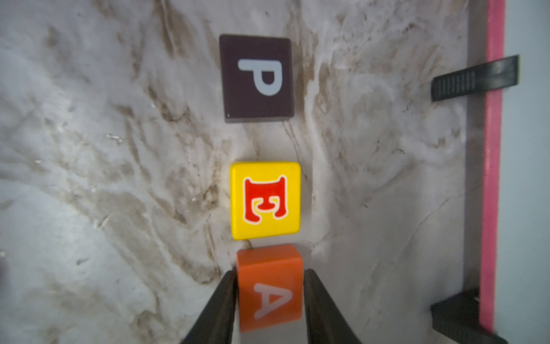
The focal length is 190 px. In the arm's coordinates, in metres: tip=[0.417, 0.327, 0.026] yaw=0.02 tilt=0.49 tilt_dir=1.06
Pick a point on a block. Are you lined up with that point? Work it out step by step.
Block: pixel (266, 191)
Where the gripper would land: (272, 281)
Gap right in the picture ≈ -0.006 m
Gap up in the picture ≈ 0.043 m
Picture right, in the arm's axes = (cos(yaw), sin(yaw)) = (cos(0.02), sin(0.02)) = (1.000, 0.020)
Picture up, in the arm's axes = (-sin(yaw), cos(yaw)) = (-0.020, 1.000)
Move = gap right × picture right + gap up × picture up = -0.006 × (1.000, 0.020) + 0.043 × (-0.020, 1.000) = (-0.007, 0.043) m
New position = tip + move = (0.417, 0.327) + (-0.007, 0.043) = (0.410, 0.370) m
Distance to move = √((-0.007)² + 0.043²) = 0.044 m
Lined up (within 0.02 m)? 0.044 ≥ 0.02, so no
